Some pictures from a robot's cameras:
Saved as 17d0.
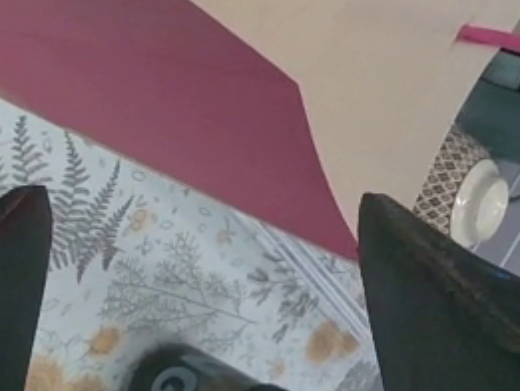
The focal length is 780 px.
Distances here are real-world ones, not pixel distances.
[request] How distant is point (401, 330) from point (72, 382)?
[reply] 0.411 m or so.
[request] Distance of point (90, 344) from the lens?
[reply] Roughly 0.495 m from the viewpoint.
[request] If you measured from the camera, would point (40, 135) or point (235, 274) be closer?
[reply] Point (40, 135), I think.
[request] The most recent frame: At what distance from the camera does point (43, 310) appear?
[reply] I'd say 0.460 m.
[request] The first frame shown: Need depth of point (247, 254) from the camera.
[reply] Depth: 0.574 m.
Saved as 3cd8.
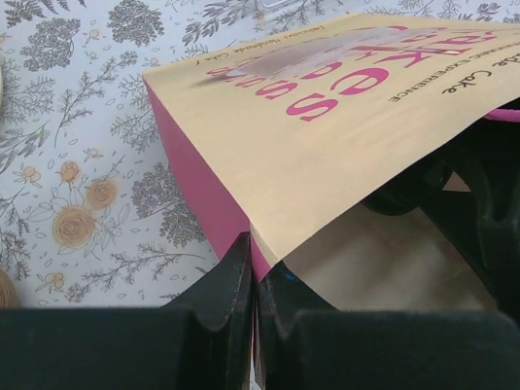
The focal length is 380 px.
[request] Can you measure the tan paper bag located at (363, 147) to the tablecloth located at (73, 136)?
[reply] That's roughly 0.348 m.
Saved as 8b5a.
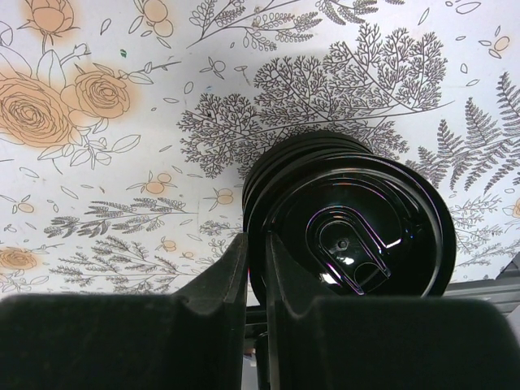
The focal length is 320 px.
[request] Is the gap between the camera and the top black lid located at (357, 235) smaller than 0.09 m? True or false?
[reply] false
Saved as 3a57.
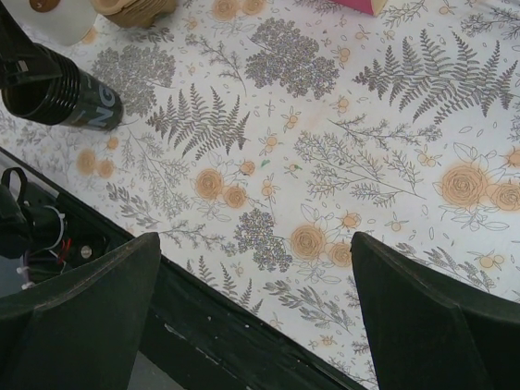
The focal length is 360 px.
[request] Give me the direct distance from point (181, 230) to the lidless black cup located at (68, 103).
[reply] roughly 0.208 m
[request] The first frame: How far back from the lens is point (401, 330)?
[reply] I'd say 0.120 m.
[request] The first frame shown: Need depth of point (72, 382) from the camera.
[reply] Maybe 0.495 m.
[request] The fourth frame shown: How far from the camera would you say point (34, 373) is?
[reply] I'd say 0.067 m.
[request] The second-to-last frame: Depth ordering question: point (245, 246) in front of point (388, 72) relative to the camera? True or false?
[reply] true
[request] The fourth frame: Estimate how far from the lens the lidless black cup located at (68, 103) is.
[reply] Depth: 0.431 m.
